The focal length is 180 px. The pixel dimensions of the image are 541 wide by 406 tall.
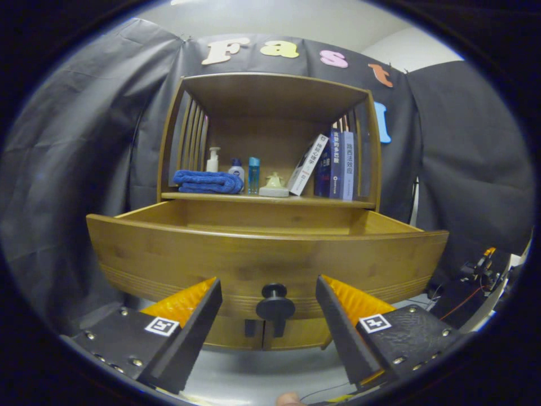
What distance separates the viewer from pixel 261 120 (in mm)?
733

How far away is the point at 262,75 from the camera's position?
38.4 centimetres

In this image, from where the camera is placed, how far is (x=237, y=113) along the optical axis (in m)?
0.671

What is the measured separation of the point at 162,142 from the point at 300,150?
556 mm

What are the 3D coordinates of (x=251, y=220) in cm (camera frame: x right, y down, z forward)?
(-5.4, 5.4, 50.7)

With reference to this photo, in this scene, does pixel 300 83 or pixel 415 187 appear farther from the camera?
pixel 415 187

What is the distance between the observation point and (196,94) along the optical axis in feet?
1.541

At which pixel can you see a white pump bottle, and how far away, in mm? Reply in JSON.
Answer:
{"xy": [213, 159], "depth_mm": 654}

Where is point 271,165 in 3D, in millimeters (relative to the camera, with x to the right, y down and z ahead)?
(6, -179, 753)

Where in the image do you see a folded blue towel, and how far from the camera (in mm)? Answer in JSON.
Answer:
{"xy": [208, 181], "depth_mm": 436}

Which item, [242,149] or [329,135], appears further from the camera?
[242,149]

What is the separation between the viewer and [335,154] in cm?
56.6

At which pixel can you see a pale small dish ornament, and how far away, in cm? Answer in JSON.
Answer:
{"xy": [274, 186], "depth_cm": 45.1}

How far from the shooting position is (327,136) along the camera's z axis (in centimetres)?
59.0

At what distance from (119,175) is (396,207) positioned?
148.3 centimetres

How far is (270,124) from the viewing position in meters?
0.738

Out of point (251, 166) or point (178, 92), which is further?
point (251, 166)

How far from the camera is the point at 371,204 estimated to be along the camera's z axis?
425 millimetres

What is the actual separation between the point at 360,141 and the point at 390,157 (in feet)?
1.728

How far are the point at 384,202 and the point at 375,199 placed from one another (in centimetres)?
59.5
